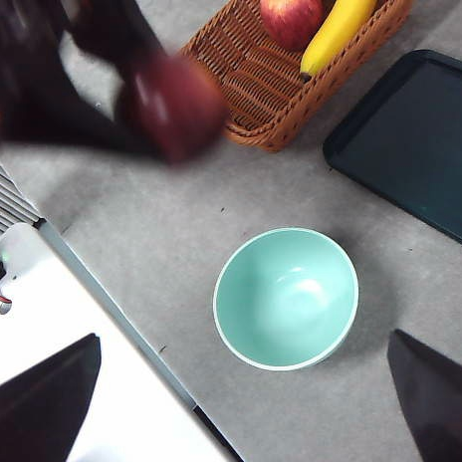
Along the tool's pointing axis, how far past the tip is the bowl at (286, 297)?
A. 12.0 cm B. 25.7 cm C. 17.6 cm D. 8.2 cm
B.

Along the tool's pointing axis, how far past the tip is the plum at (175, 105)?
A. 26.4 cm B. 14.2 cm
B.

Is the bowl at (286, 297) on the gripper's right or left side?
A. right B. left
A.

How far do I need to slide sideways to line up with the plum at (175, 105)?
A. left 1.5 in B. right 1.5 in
A.

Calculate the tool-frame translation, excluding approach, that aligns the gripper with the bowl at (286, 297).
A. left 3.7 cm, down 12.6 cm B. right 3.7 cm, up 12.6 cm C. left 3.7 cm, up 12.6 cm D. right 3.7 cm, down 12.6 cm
D.

